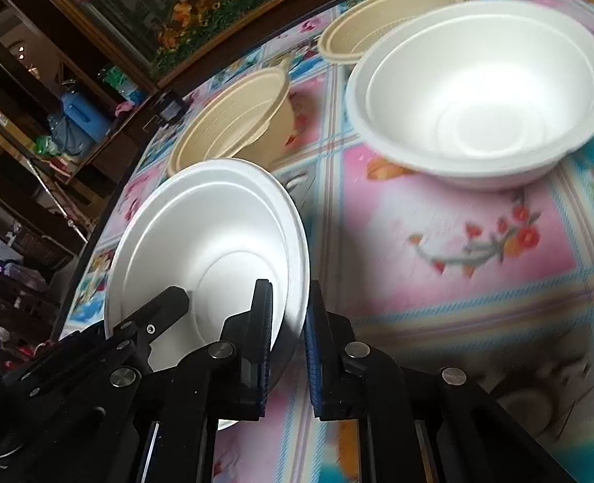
Input: Please tell me the depth of the spot at x=409, y=125 as seen from the camera. Measure in cm. No need to be exact. Digits only.
Output: 17
Input: The spot at x=250, y=28 or the spot at x=386, y=175: which one is nearer the camera?
Output: spot at x=386, y=175
Input: Distance of the spot at x=284, y=22 from the lens? Measure in cm. No need to be exact. Digits only.
Output: 99
Input: Estimate how far the spot at x=386, y=175 lies from the spot at x=250, y=28 in the physical scene. Measure in cm. No need to be exact. Digits only.
Output: 115
Input: What's the depth of the spot at x=136, y=282 in this frame? Measure in cm. No need to be exact. Digits only.
Output: 17
